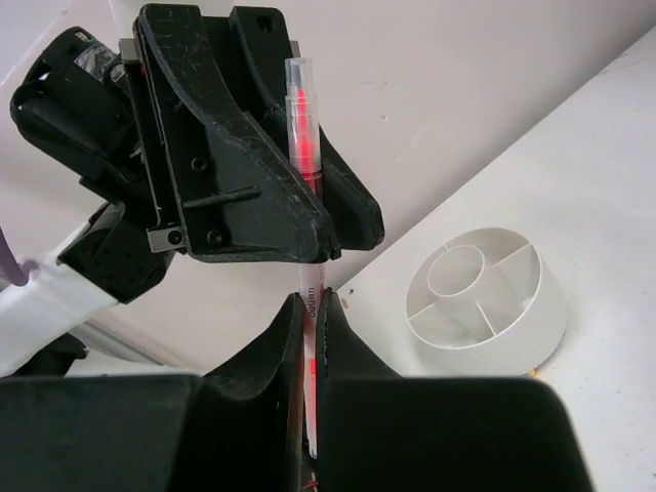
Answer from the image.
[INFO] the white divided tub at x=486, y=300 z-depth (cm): 38
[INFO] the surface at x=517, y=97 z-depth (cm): 65
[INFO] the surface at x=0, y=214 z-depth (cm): 56
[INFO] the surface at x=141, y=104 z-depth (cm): 17
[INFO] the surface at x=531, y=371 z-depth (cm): 40
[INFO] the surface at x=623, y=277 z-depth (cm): 40
